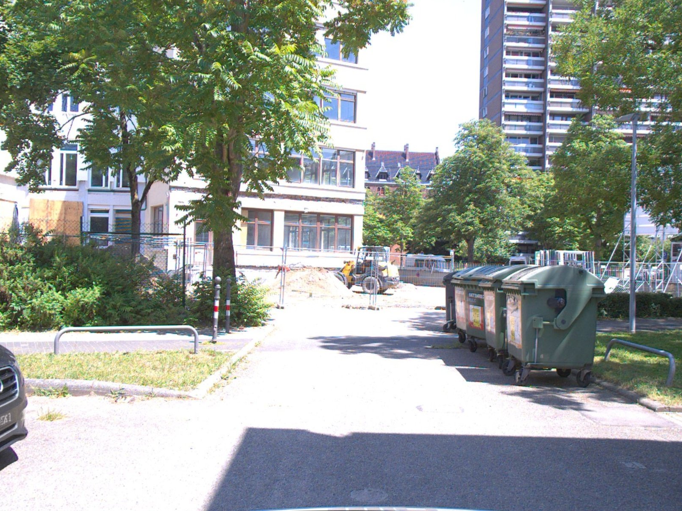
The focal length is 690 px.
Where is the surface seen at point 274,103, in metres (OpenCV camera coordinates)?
(-1.28, -2.81, 13.35)

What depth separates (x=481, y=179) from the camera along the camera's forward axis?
5522cm

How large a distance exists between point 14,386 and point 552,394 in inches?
223

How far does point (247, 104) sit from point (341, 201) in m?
33.2

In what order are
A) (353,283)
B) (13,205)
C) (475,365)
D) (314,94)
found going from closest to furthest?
(475,365)
(314,94)
(353,283)
(13,205)

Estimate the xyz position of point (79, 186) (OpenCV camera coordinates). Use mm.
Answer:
(-17439, -4377, 45995)

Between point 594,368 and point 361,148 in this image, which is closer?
point 594,368

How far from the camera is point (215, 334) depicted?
11681mm

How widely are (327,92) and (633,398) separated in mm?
8902

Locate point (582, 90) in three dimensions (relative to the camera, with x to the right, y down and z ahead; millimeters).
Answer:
(5835, -3799, 16539)

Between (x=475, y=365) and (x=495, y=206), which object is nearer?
(x=475, y=365)

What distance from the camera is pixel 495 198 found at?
57785 millimetres

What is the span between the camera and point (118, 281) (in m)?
13.7

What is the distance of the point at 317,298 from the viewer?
1151 inches

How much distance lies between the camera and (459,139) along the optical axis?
2241 inches

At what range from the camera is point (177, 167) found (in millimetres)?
16146

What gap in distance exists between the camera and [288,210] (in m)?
44.5

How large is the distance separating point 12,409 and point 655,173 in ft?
64.3

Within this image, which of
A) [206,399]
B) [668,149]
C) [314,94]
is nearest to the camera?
[206,399]

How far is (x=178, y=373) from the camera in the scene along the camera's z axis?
836cm

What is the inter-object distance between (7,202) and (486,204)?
34838mm

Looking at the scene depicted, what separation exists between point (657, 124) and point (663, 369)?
1511 cm

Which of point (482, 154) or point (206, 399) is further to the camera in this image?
point (482, 154)
